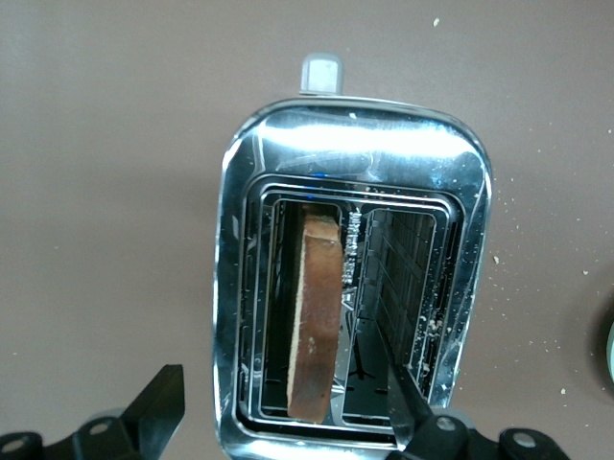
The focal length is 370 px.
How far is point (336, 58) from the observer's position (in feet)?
1.148

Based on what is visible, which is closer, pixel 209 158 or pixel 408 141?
pixel 408 141

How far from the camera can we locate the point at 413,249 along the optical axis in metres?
0.225

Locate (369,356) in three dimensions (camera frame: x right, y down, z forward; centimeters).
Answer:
(4.2, 8.5, 25.9)

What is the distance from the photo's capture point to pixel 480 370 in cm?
42.5

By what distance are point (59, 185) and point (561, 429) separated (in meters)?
0.633

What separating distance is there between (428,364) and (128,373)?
1.206 feet

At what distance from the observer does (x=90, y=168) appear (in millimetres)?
378

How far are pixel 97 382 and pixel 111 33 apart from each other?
38.5 centimetres

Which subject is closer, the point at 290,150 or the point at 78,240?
the point at 290,150

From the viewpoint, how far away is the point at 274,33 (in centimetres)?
34.5

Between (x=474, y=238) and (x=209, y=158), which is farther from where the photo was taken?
(x=209, y=158)

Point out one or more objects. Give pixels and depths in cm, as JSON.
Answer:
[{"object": "toaster", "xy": [319, 317], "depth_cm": 16.8}]

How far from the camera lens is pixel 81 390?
1.453 feet

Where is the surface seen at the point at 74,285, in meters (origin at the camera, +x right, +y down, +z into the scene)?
(-0.262, 0.057, 0.410)

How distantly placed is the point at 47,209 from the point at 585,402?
642mm

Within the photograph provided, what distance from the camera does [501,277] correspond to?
398mm

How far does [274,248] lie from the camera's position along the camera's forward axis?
0.210 metres
